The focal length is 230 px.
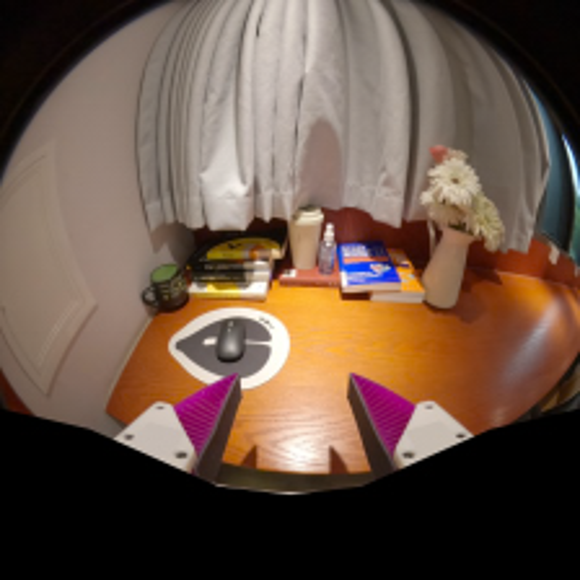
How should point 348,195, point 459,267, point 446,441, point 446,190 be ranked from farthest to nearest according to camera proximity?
point 348,195 → point 459,267 → point 446,190 → point 446,441

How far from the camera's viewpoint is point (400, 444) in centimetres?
6.8

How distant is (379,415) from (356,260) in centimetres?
53.5

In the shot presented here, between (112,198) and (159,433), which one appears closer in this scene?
(159,433)

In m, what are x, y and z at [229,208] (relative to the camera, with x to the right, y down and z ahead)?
(-0.121, -0.159, 0.415)

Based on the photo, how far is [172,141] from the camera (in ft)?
1.225

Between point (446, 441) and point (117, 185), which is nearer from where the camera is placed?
point (446, 441)

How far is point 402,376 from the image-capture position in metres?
0.368

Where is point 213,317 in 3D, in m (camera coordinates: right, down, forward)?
(-0.181, 0.066, 0.512)

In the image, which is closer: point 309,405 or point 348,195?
point 309,405

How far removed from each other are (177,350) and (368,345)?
0.404 m

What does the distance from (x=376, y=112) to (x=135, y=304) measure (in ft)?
2.432

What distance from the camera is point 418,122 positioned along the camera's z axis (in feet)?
1.181

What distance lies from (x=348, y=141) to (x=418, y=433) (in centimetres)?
61.4

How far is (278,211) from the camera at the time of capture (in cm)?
47.1

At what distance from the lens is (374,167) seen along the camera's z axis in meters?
0.473

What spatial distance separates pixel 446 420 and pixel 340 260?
562 millimetres

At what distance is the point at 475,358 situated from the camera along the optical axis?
36.4 cm

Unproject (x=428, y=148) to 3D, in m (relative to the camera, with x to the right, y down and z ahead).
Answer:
(0.322, -0.328, 0.373)

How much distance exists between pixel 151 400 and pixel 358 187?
0.699 meters

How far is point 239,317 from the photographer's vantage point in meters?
0.511

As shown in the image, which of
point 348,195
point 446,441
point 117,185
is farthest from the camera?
point 348,195

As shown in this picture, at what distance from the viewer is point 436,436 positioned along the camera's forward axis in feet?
0.212
